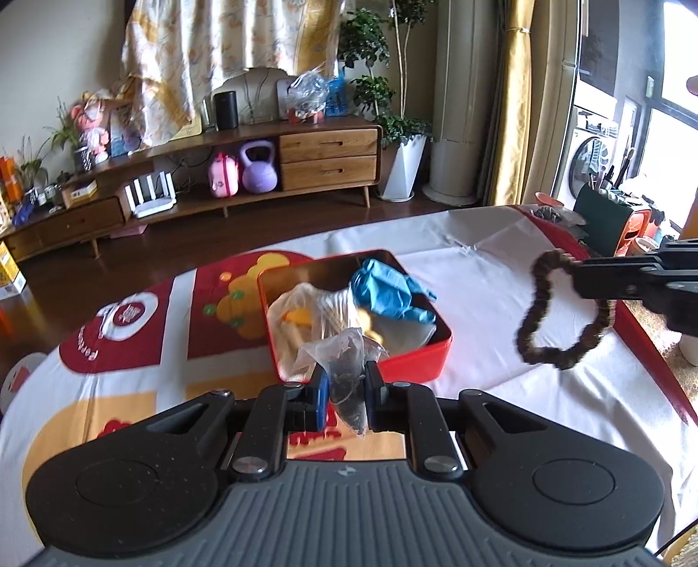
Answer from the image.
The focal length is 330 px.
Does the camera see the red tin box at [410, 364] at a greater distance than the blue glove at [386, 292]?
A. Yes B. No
B
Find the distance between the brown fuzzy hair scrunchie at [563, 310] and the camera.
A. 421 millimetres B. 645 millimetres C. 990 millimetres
A
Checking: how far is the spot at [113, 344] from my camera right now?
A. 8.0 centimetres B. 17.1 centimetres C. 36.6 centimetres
C
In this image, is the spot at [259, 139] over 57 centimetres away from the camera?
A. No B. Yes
B
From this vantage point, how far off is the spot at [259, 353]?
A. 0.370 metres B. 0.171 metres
A
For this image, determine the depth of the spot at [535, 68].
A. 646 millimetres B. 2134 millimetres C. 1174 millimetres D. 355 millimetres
C
